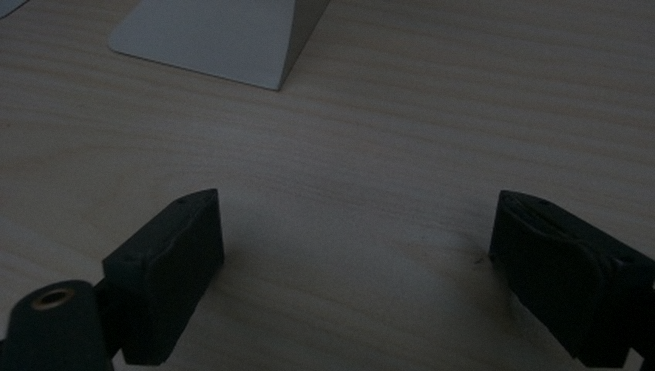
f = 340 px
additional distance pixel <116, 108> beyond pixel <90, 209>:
21 mm
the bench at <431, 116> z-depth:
128 mm
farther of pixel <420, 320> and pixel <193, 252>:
pixel <420, 320>
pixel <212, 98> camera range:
133 mm
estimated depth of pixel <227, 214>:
109 mm
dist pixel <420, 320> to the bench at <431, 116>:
74 mm
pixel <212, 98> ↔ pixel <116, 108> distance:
37 mm
